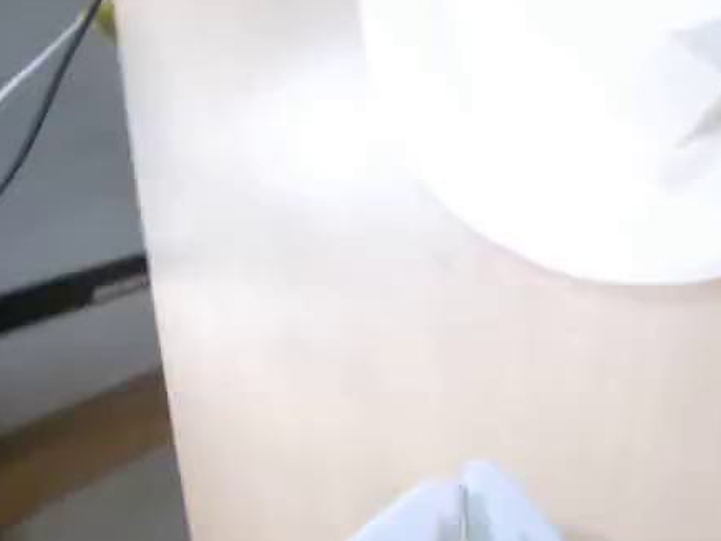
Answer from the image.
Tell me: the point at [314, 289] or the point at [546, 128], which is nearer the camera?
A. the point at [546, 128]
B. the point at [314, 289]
A.
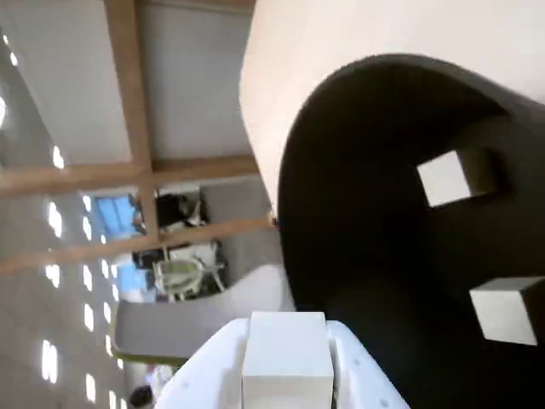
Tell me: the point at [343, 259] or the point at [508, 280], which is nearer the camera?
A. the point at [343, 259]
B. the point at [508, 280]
B.
